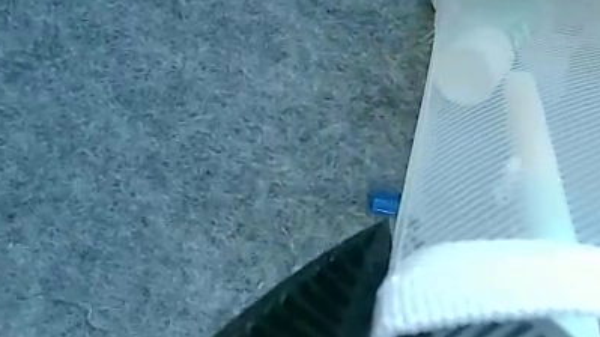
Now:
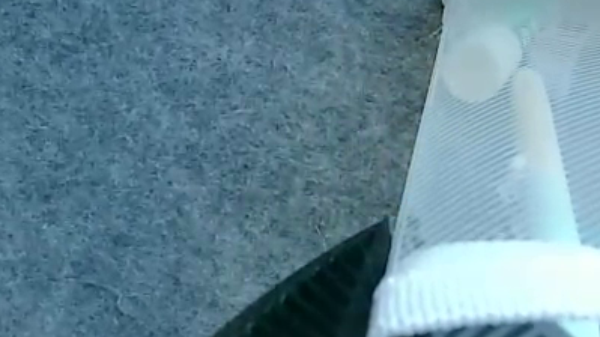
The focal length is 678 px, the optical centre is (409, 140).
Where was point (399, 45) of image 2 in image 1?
[353, 41]
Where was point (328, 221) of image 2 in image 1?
[295, 222]
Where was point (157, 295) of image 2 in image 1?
[127, 307]
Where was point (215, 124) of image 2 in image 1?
[175, 132]
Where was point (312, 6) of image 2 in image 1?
[263, 8]
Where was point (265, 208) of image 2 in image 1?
[230, 213]
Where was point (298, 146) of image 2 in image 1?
[259, 149]
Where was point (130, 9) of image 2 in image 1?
[81, 23]
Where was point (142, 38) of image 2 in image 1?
[95, 51]
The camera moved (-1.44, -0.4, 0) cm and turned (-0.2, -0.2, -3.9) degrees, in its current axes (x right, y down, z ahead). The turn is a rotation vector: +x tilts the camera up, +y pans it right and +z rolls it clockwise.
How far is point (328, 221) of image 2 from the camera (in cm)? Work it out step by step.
In image 1: (295, 222)
Lens distortion: small
Corrected for the turn = (295, 222) rotated by (0.2, 0.2, 3.9) degrees = (292, 212)
Disparity in x = 292 - 328 = -36 px
Pixels from centre = 292 - 409 = -117 px
Depth = (focal length * move right - pixels from centre * move ahead) / disparity = (678 * (-1.44) - (-117) * 0) / (-36) = (-976.32 - 0) / (-36) = -976.32 / (-36) = 27.1 cm
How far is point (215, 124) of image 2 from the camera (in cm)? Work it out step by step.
In image 1: (175, 132)
Lens distortion: small
Corrected for the turn = (175, 132) rotated by (0.2, 0.2, 3.9) degrees = (179, 114)
Disparity in x = 179 - 215 = -36 px
Pixels from centre = 179 - 409 = -230 px
Depth = (focal length * move right - pixels from centre * move ahead) / disparity = (678 * (-1.44) - (-230) * 0) / (-36) = (-976.32 - 0) / (-36) = -976.32 / (-36) = 27.1 cm
